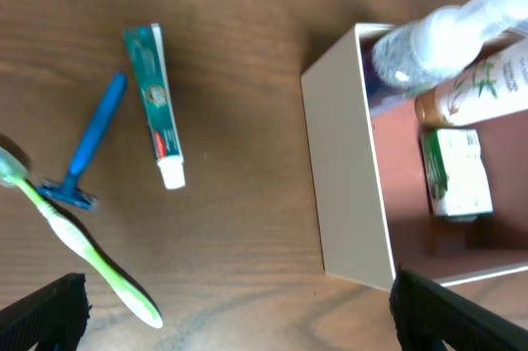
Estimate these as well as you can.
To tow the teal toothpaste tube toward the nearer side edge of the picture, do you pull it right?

No

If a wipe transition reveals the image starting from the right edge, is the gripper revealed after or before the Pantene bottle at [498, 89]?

After

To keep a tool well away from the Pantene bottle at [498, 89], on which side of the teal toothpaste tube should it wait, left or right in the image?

Left

